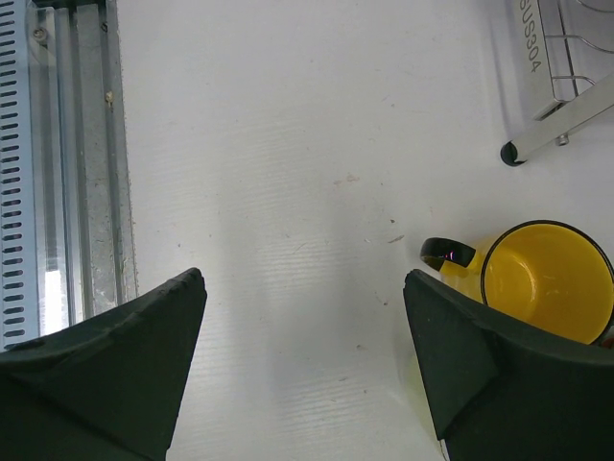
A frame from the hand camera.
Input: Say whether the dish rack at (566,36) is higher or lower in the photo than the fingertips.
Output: Higher.
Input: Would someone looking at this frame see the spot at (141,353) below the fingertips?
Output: Yes.
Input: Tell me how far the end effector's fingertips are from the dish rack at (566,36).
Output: 30.8cm.
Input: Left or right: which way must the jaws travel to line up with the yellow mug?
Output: Right.
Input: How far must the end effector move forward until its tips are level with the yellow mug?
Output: 8.5cm.
